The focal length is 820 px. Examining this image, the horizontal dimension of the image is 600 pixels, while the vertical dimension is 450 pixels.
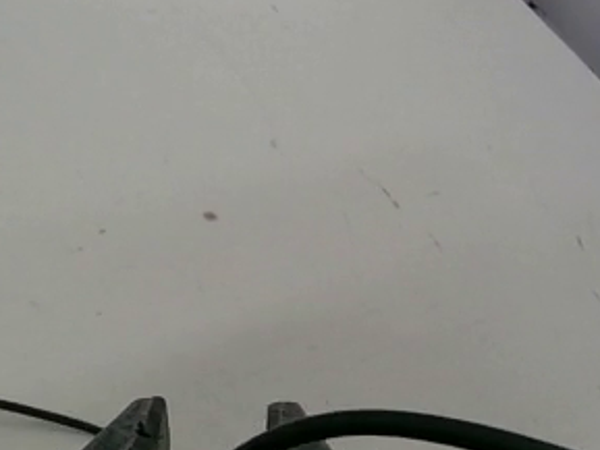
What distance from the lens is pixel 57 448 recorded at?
0.934 feet

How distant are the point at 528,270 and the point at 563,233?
51 millimetres

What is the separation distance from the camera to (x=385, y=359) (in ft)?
1.235

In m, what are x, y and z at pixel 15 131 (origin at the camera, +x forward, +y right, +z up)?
(0.382, -0.134, 0.044)

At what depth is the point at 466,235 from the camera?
462 mm

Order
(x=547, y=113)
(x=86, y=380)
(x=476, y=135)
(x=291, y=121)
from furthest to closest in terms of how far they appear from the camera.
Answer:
1. (x=547, y=113)
2. (x=476, y=135)
3. (x=291, y=121)
4. (x=86, y=380)

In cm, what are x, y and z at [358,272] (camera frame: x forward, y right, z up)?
(40.9, 2.9, -2.4)

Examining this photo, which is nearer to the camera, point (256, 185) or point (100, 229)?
point (100, 229)

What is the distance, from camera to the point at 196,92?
45.4cm

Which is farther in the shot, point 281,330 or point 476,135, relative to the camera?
point 476,135

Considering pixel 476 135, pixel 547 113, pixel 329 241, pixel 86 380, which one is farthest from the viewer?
pixel 547 113

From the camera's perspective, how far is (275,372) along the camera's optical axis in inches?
13.66

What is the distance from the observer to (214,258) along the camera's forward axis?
0.379 meters

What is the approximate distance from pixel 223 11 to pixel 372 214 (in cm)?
17.0

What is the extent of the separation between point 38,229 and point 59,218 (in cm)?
1.2

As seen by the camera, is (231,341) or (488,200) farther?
(488,200)

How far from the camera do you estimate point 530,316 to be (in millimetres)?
438

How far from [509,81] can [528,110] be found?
0.029 m

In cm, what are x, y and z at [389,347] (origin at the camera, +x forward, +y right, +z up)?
(38.3, 4.2, -5.8)

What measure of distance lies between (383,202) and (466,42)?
209mm

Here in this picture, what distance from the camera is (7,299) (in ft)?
1.048

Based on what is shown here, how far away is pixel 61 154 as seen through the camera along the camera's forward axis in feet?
1.262

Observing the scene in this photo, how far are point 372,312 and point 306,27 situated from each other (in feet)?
0.739
